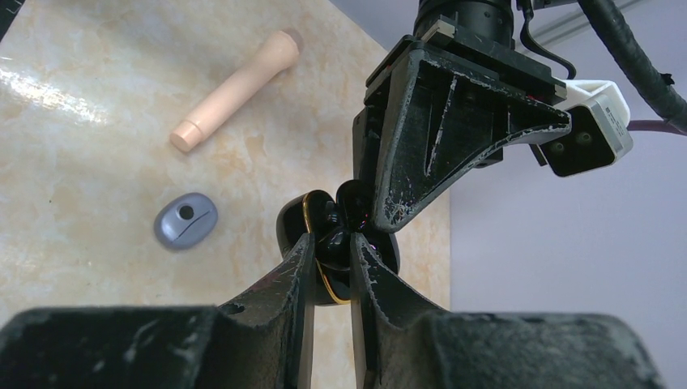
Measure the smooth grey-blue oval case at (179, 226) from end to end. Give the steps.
Real size ≈ 6.2 cm
Opposite edges: (160, 242), (211, 201)
Size in pixels = √((211 − 160)² + (242 − 201)²) = 65 px
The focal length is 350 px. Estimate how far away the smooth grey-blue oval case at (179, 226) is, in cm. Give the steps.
Distance from the camera = focal length × real size / size in pixels = 350 × 6.2 / 65 = 33.4 cm
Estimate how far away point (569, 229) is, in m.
0.575
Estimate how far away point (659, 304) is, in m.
0.467
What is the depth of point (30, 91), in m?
0.298
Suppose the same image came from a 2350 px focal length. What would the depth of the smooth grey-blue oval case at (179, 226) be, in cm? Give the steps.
Distance from the camera = focal length × real size / size in pixels = 2350 × 6.2 / 65 = 224.2 cm
